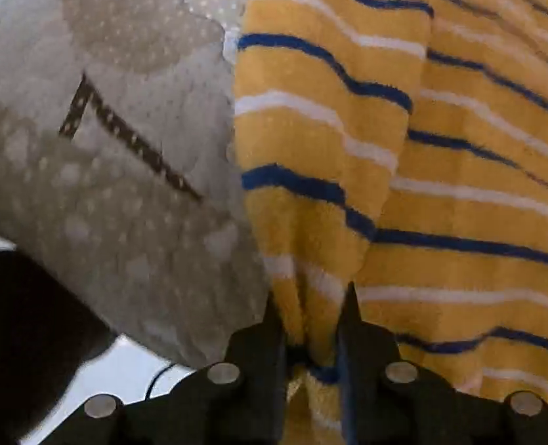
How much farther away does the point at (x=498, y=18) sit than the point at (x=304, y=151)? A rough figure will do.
5 cm

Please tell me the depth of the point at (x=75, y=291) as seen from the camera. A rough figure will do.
13 cm

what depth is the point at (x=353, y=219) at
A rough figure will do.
12 cm

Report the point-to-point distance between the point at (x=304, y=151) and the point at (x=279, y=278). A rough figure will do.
4 cm

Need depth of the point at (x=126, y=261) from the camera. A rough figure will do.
13 cm

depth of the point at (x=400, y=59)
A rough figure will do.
14 cm

